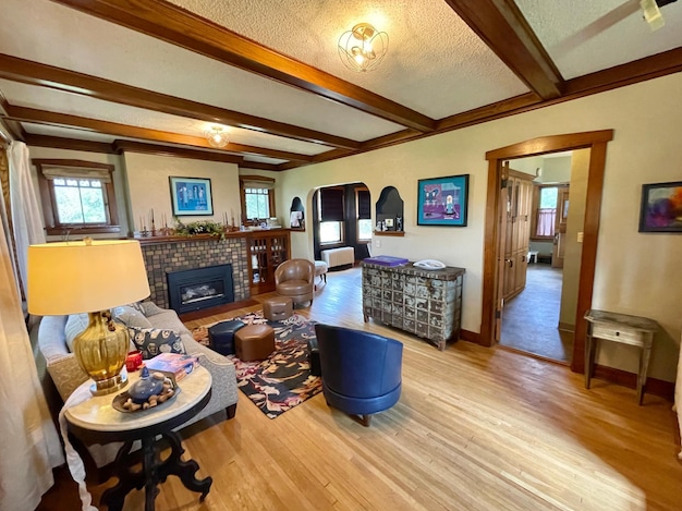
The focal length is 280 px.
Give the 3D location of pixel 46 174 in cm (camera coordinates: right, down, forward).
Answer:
(-405, -111, 386)

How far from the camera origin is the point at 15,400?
153 centimetres

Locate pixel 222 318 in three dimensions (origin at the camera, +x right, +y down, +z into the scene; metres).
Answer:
(-1.94, 1.03, 4.62)

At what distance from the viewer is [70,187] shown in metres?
4.11

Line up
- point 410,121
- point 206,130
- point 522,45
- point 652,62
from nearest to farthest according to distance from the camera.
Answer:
point 522,45 < point 652,62 < point 410,121 < point 206,130

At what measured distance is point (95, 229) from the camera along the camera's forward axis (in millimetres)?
4274

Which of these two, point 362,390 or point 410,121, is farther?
point 410,121

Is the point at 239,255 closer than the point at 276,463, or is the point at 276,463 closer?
the point at 276,463

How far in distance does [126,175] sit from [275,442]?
4481 mm

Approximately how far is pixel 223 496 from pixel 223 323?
2.05m

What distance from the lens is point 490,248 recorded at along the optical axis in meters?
3.32

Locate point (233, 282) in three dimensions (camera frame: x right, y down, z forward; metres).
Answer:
(-2.07, 0.52, 5.43)

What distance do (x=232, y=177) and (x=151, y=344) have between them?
13.5 ft

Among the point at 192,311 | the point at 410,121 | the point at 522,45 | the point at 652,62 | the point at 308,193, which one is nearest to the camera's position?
the point at 522,45

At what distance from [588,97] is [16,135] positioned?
251 inches

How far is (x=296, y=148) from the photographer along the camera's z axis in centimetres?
502

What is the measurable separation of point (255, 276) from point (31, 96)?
3.98 meters

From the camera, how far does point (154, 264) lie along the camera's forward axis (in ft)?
14.7

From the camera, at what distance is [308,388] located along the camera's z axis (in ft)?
8.88

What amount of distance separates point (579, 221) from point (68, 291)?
5035 millimetres

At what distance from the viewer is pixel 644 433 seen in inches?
81.2

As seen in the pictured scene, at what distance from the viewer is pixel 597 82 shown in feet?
7.90
